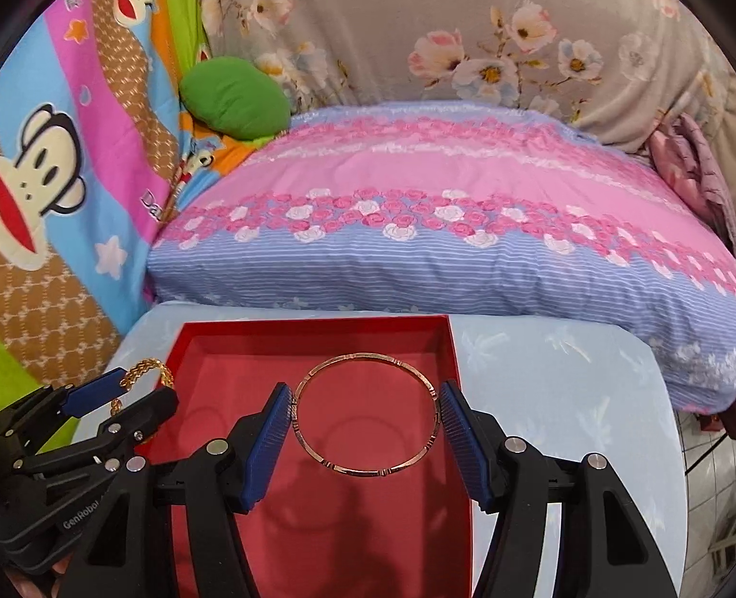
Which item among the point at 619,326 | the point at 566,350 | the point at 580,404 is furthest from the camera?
the point at 619,326

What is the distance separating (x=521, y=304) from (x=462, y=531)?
0.757ft

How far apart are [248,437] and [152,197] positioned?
50.4cm

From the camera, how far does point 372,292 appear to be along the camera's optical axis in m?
0.326

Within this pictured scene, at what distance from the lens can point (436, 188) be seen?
0.406 meters

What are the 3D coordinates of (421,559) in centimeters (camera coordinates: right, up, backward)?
(3.6, -16.8, -13.5)

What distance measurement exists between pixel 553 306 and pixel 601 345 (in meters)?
0.071

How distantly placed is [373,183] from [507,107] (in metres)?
0.730

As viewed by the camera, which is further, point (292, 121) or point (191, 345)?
point (292, 121)

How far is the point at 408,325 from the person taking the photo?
0.754ft

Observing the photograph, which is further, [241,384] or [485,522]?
[241,384]

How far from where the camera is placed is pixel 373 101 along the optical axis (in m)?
0.848

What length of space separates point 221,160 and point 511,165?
605 mm

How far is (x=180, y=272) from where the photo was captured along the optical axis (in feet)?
1.197

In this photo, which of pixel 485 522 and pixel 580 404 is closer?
pixel 485 522

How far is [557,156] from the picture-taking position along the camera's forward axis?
533 millimetres

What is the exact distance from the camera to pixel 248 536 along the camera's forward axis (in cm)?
15.1

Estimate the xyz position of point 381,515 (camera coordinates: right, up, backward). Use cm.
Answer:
(0.9, -14.6, -16.2)

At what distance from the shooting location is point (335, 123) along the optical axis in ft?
2.433

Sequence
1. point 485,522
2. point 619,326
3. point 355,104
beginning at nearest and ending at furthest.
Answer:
point 485,522, point 619,326, point 355,104

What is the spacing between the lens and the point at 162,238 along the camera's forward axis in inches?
15.85

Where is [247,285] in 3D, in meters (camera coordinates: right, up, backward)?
(-0.150, 0.018, -0.351)

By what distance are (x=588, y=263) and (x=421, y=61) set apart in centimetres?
82.8
